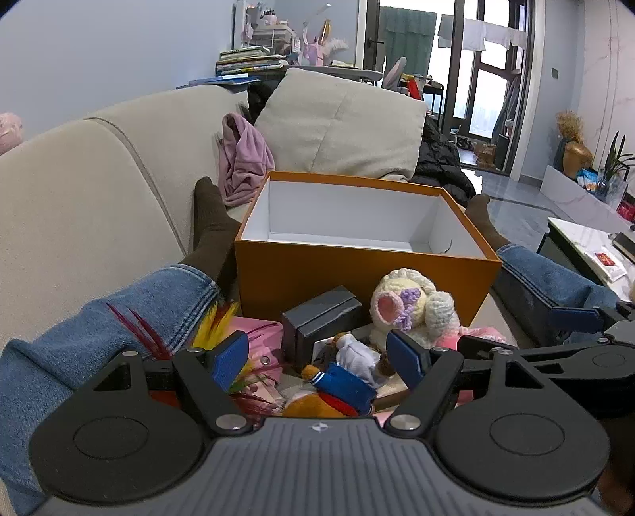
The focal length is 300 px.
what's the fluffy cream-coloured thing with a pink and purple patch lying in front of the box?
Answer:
a stuffed toy
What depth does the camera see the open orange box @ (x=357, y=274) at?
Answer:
~29.9 centimeters
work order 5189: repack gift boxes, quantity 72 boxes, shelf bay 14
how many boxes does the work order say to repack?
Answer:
the work order says to repack 72 boxes.
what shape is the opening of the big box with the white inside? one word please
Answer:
rectangular
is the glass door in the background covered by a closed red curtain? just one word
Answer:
no
